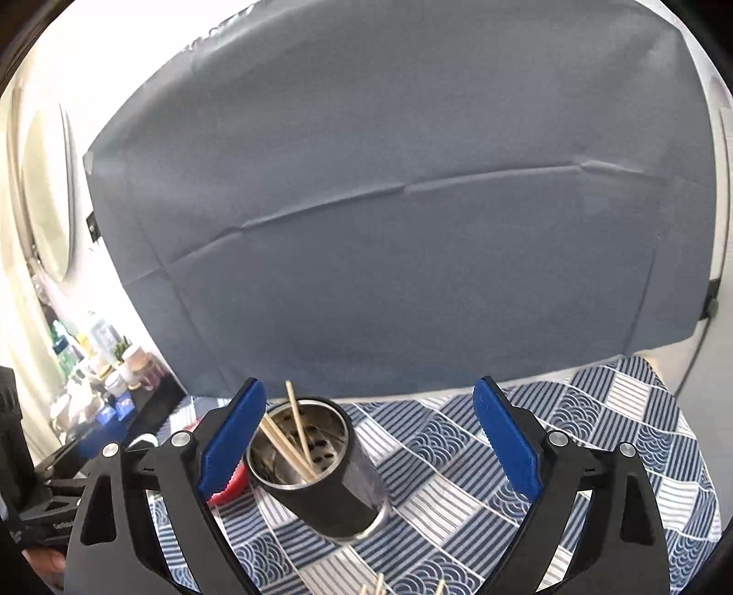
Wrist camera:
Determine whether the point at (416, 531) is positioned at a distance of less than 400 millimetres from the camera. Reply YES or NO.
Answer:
YES
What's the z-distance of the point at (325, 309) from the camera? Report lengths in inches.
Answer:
roughly 14.7 inches
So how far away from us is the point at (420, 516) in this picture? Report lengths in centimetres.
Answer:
roughly 26.1 centimetres
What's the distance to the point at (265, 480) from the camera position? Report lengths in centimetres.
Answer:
roughly 19.1 centimetres
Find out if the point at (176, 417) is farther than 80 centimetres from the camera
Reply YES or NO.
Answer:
NO
